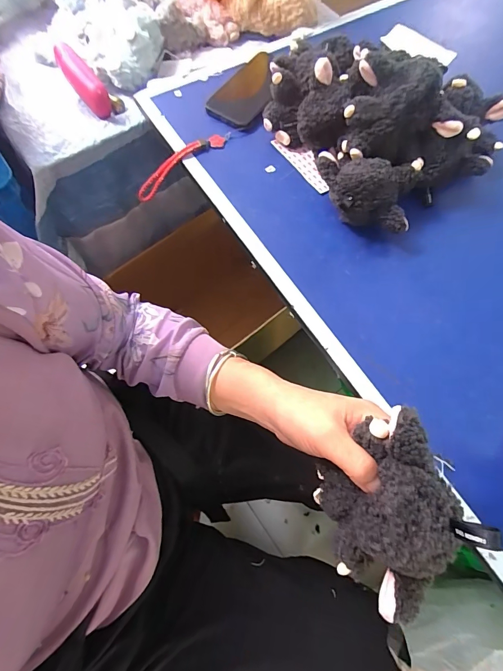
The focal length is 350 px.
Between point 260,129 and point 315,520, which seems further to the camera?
point 315,520

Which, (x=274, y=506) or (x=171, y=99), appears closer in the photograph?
(x=171, y=99)

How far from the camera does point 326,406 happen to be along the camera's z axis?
0.951 feet

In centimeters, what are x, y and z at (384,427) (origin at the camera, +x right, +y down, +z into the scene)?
(9.6, 6.6, 25.6)

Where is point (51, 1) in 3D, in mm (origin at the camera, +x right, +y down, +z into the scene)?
(-362, -604, 642)

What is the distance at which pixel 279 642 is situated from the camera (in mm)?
370

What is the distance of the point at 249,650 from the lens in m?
0.371

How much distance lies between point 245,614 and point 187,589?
0.073 metres

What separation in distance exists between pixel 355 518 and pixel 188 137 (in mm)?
531

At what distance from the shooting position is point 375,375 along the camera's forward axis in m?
0.406

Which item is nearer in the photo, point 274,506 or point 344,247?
point 344,247

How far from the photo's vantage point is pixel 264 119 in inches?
19.76

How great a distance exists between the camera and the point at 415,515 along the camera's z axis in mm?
215

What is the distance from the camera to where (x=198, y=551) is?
18.45 inches

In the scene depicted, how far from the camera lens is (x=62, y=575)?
272 millimetres

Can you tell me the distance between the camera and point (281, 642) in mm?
370

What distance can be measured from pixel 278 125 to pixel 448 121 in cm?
21.5

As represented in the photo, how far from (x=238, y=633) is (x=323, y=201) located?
0.526 m

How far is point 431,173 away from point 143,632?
63.5cm

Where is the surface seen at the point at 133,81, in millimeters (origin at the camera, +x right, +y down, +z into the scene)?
(-191, -411, 575)

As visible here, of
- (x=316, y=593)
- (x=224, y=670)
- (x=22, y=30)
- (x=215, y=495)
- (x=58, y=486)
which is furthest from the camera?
(x=22, y=30)

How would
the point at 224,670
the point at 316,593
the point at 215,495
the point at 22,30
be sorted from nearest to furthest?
1. the point at 224,670
2. the point at 316,593
3. the point at 215,495
4. the point at 22,30

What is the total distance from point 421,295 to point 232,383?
267mm
